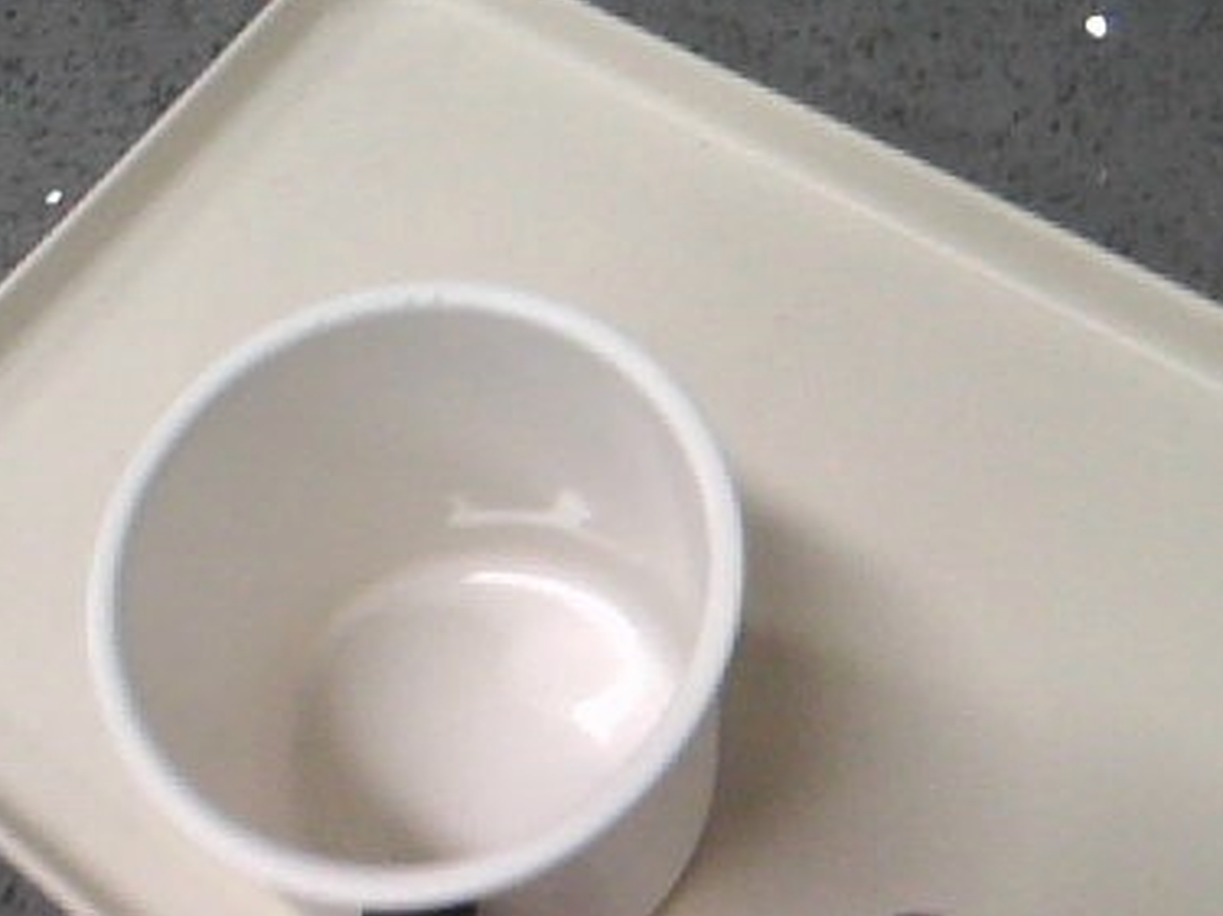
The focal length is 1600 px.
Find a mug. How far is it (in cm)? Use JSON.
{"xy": [419, 568], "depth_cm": 31.9}
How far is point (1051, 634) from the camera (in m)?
0.30
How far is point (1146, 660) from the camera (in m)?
0.29
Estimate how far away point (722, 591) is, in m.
0.22
